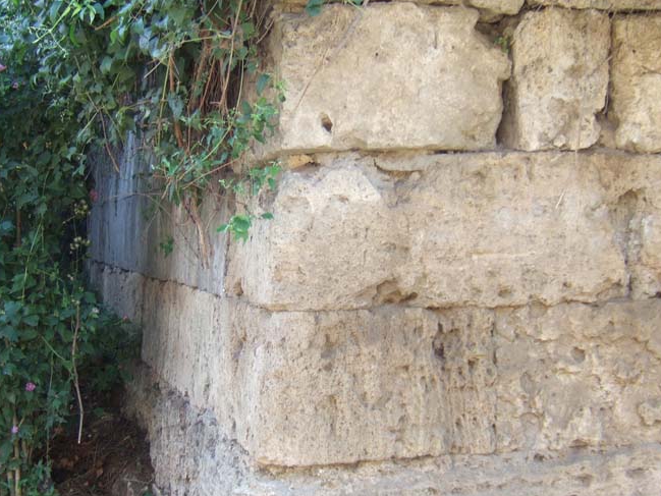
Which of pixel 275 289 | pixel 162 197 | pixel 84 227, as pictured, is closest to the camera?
pixel 275 289

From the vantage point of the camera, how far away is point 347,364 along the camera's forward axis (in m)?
2.67

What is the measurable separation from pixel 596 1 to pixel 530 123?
44 cm

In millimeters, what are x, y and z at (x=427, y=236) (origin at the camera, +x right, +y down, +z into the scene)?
(298, -33, 2735)

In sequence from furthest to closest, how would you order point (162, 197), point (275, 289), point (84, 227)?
point (84, 227) → point (162, 197) → point (275, 289)

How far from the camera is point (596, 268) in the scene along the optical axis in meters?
2.85

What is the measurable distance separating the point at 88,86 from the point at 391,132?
126cm

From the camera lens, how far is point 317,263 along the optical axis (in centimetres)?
264

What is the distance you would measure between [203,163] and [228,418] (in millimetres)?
856

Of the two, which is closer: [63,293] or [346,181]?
[346,181]

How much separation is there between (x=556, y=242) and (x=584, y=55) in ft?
1.96

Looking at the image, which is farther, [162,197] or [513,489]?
[162,197]

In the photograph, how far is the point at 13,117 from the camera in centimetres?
381

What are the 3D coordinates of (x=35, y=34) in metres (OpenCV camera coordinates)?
(-1.20, -0.87, 3.55)

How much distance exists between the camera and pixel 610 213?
114 inches

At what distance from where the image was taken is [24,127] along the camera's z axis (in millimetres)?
3835

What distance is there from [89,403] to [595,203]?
2871mm

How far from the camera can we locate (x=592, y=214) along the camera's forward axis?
285cm

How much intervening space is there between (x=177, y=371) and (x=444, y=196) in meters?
1.56

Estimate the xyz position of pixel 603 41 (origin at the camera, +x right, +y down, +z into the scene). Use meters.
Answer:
(0.86, -0.65, 2.87)

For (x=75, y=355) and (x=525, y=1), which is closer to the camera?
(x=525, y=1)

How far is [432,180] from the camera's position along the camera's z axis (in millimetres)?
2741

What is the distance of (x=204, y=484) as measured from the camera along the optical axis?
3050 mm
